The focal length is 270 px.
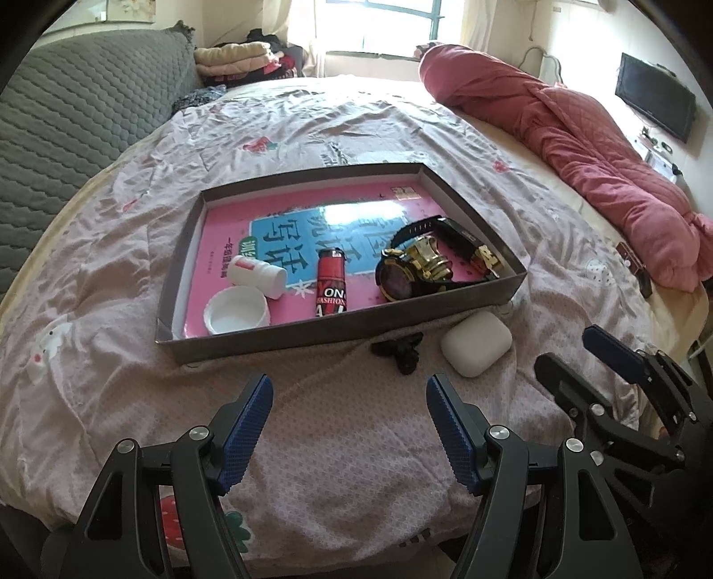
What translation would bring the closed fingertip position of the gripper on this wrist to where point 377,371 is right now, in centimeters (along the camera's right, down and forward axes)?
(1.9, 1.2, 6.2)

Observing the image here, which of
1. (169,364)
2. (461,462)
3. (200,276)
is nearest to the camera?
(461,462)

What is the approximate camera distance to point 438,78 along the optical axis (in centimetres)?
73.4

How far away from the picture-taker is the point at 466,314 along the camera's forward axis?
21.7cm

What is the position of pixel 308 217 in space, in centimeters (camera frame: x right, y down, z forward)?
(-4.8, -9.7, 29.0)

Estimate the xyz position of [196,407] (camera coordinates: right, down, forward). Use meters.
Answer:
(-0.108, 0.071, 0.160)

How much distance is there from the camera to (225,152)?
43.2 cm

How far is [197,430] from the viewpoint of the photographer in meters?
0.071

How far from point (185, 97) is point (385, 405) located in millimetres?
1539

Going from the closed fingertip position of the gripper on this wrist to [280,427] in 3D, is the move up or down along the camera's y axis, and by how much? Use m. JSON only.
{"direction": "down", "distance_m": 0.044}

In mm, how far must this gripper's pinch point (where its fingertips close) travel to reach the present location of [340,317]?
53

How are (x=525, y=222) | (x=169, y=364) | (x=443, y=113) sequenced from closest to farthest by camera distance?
1. (x=169, y=364)
2. (x=525, y=222)
3. (x=443, y=113)

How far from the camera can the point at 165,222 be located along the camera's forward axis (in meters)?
0.289

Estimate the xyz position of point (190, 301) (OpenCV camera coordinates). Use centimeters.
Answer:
(-14.2, -0.4, 21.3)

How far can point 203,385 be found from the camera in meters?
0.171

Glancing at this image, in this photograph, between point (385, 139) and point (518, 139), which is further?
point (518, 139)

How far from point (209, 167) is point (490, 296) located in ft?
1.549

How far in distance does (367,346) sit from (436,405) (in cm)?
10.5

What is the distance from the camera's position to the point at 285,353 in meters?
0.189

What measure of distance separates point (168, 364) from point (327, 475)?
0.452 ft

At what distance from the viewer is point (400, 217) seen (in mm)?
298

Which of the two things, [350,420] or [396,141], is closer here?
[350,420]

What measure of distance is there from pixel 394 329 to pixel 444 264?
64 millimetres

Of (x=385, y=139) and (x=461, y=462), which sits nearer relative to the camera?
(x=461, y=462)

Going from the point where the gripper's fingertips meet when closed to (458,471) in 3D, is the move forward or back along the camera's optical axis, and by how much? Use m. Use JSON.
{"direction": "back", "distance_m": 0.057}

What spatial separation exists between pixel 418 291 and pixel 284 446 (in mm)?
139

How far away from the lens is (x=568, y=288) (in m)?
0.239
